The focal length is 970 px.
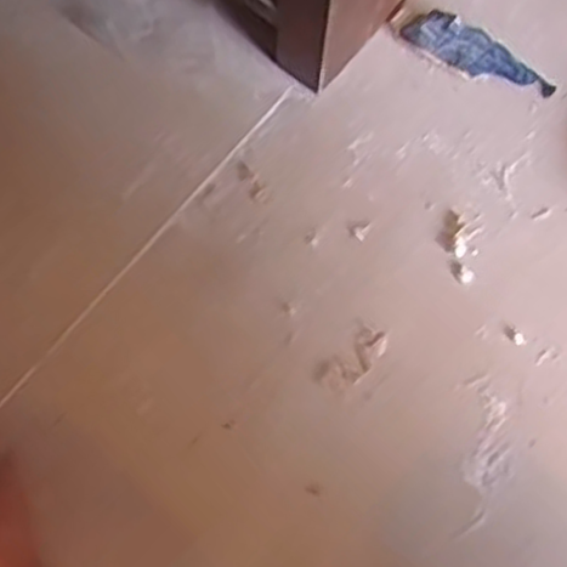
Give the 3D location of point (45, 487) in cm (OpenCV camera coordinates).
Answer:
(-14.6, 12.5, 60.1)

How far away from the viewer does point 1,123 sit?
0.675 meters

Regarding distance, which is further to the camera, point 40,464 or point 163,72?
point 163,72

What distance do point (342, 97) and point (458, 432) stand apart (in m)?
0.243

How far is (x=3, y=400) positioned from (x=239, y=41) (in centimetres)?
30.1

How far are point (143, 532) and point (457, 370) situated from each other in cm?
22.3

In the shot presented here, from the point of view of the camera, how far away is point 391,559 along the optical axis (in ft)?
1.959

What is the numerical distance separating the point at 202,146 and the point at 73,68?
0.111m

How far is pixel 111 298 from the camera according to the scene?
631 millimetres

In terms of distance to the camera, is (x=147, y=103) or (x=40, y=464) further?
(x=147, y=103)

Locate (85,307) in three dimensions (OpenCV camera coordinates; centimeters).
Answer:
(-12.8, 1.6, 63.1)

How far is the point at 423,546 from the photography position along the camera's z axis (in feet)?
1.971

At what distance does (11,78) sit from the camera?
0.683 meters

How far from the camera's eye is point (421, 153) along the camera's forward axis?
0.682m

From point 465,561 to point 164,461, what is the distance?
7.72 inches

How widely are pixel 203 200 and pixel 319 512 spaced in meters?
0.222

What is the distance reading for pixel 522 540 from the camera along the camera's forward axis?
603 mm

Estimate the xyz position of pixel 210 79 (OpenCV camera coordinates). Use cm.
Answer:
(-5.3, -14.7, 69.9)

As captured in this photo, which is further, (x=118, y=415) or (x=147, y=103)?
(x=147, y=103)

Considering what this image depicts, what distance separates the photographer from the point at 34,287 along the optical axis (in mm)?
638

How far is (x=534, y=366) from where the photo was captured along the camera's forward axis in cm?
62.9
